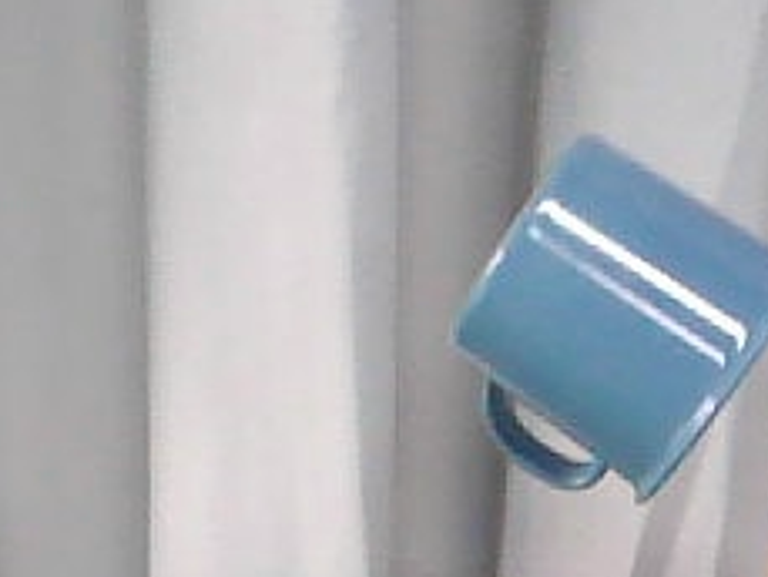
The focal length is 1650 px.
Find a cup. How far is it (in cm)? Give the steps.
Pixel: (622, 310)
Edges: (498, 253), (724, 404)
Size in pixels = sqrt((724 - 498)**2 + (404 - 253)**2) = 272 px
Real size ~ 6.7 cm
Distance from the camera = focal length * real size / size in pixels = 1650 * 6.7 / 272 = 40.6 cm
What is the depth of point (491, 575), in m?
0.632
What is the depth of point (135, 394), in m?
0.628
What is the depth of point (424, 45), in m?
0.562
